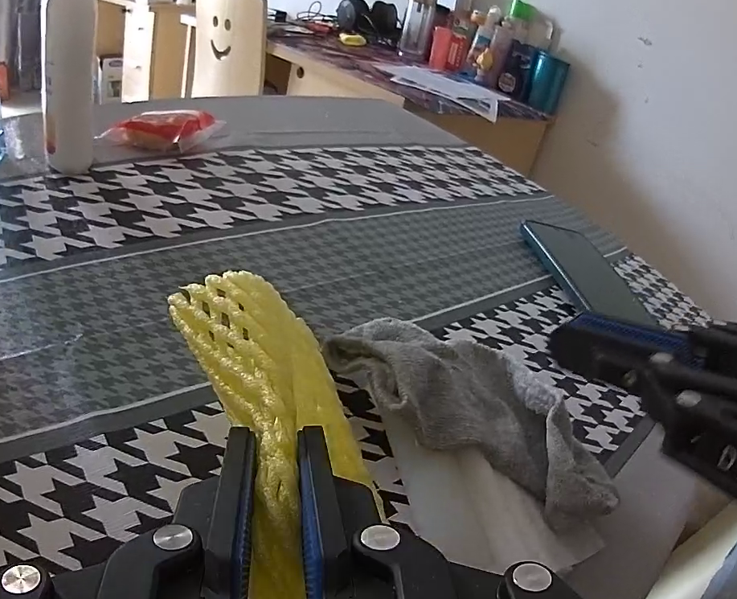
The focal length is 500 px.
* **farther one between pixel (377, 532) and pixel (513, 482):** Pixel (513, 482)
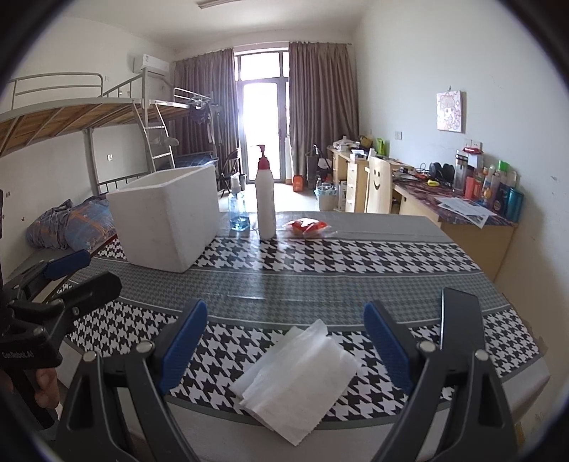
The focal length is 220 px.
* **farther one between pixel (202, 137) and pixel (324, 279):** Pixel (202, 137)
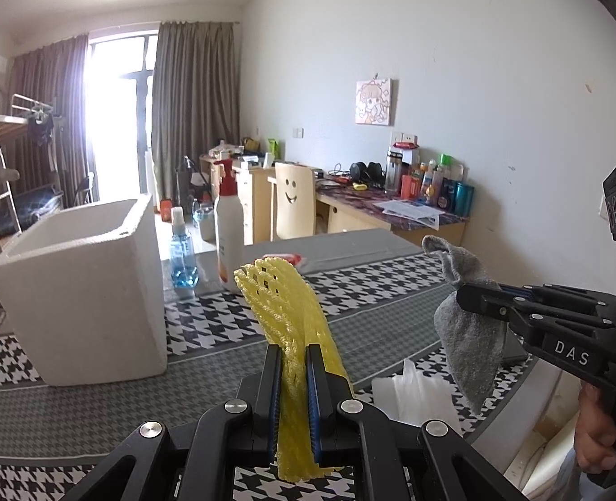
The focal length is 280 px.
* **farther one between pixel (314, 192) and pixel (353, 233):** Pixel (314, 192)
